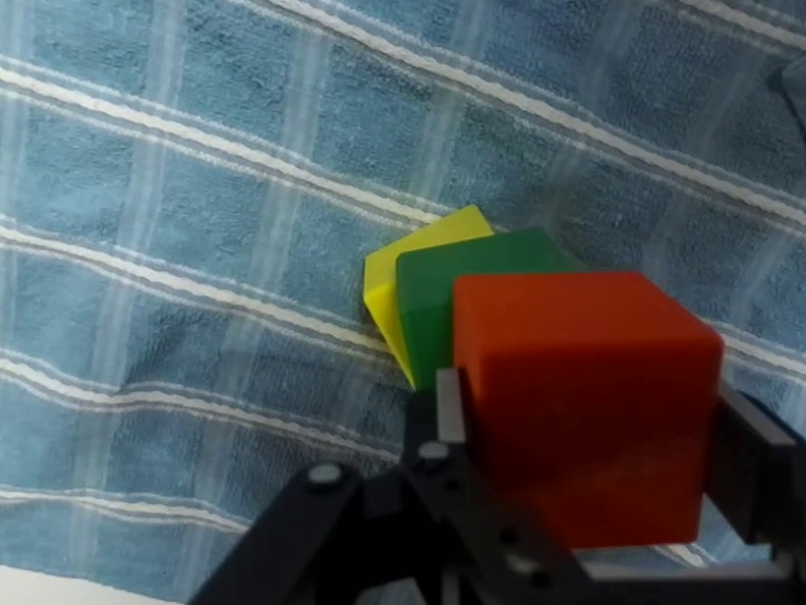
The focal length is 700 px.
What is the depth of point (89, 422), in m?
0.29
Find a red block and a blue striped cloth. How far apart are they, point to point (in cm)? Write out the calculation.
Red block: pixel (590, 358), depth ≈ 13.7 cm
Blue striped cloth: pixel (124, 144), depth ≈ 25.6 cm
Gap in the image plane ≈ 16.2 cm
Depth gap = 25.6 - 13.7 = 11.9 cm
Total distance = √(gap in the image plane² + depth gap²) = √(16.2² + 11.9²) = 20.1 cm
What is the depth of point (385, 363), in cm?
29.5
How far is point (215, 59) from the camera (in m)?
0.25
